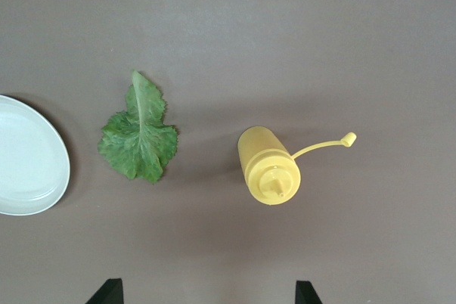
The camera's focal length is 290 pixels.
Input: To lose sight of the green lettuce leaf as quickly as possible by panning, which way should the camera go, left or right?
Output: Right.
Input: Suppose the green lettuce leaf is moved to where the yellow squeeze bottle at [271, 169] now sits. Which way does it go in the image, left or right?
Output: Right.
